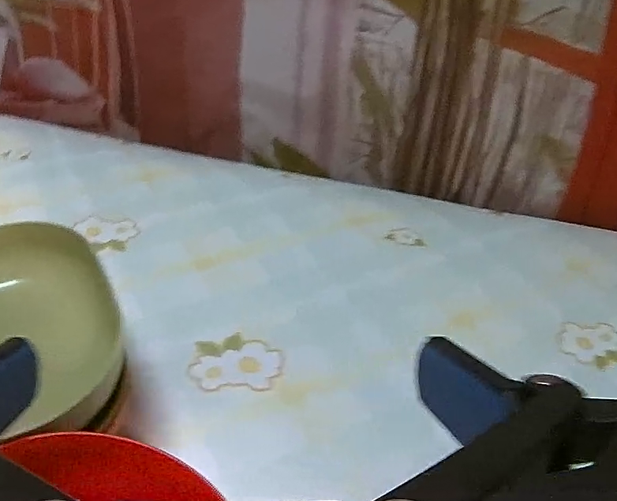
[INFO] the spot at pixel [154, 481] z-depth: 19 cm.
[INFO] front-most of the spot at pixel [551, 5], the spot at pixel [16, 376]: The spot at pixel [16, 376].
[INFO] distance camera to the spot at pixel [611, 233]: 43 cm.
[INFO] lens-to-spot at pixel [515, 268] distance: 38 cm.
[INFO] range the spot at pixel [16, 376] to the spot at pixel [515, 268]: 34 cm.
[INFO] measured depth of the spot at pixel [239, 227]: 39 cm.
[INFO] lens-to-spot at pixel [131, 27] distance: 50 cm.
